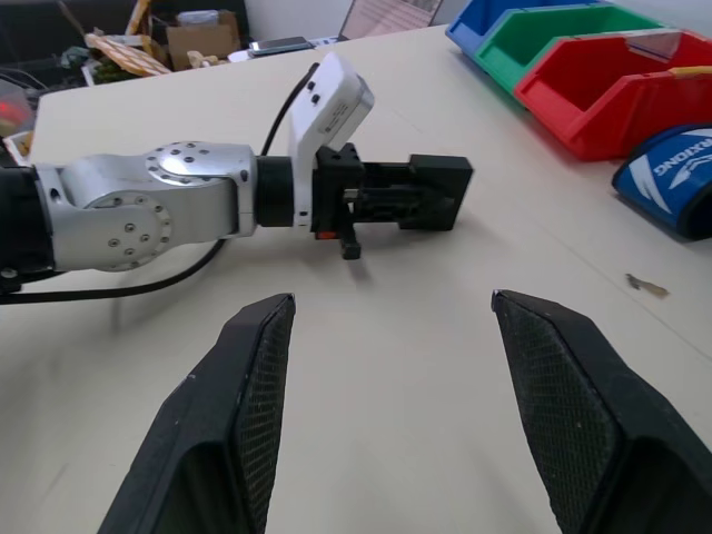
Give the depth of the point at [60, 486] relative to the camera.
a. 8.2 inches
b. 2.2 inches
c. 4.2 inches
a
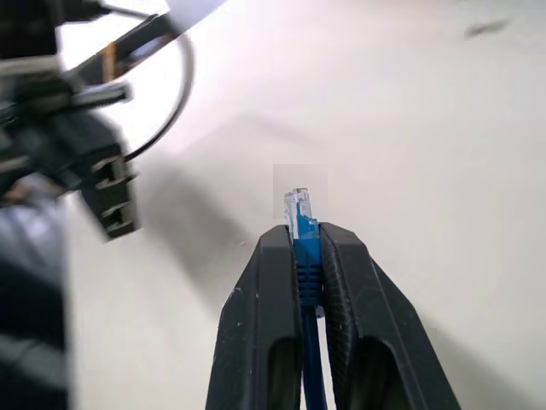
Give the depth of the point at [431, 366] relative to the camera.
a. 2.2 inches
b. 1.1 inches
a
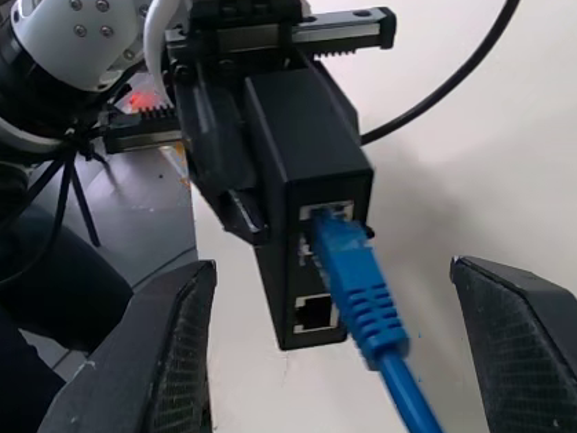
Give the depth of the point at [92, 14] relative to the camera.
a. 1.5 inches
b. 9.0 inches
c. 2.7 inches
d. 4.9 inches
b
